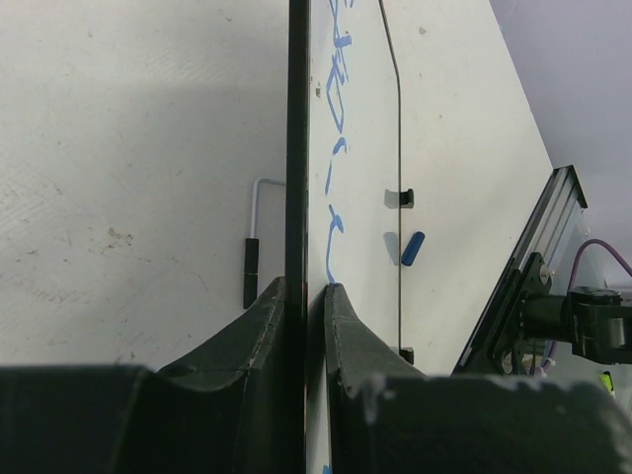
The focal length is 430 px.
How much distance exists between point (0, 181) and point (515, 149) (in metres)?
0.598

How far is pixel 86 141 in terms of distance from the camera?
258mm

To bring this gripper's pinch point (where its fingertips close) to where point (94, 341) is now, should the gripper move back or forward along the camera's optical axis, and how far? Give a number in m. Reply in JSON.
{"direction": "forward", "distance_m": 0.105}

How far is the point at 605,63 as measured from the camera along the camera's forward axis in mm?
588

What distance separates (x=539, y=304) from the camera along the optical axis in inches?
21.87

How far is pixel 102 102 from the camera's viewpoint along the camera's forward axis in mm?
264

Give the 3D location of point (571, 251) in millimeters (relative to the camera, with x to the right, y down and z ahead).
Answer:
(436, 25, 717)

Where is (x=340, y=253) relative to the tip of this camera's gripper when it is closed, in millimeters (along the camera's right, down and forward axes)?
(12, -13, 14)

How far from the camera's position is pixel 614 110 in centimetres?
62.0

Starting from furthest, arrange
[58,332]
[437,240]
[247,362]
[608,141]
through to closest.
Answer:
[608,141], [437,240], [58,332], [247,362]

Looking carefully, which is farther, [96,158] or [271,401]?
[96,158]

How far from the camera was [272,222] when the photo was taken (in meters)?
0.338

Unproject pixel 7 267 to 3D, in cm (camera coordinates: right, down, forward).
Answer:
(-16.6, 1.6, 23.0)

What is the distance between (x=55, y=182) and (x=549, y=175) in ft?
2.249

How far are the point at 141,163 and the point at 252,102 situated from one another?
3.99 inches

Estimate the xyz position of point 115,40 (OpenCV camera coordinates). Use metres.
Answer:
(-0.127, -0.124, 0.271)

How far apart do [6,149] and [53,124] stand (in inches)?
1.11

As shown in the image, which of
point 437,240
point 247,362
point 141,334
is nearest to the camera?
point 247,362

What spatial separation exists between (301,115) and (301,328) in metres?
0.058

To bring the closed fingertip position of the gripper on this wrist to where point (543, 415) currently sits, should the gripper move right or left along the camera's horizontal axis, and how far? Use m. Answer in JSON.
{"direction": "right", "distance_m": 0.020}

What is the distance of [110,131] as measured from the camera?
266 millimetres

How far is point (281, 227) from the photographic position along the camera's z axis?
1.130 feet

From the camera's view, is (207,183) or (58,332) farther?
(207,183)

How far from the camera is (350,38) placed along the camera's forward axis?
0.600 feet

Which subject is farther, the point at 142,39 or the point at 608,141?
the point at 608,141

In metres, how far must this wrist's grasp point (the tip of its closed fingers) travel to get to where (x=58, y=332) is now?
0.175

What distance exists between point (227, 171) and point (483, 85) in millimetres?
401
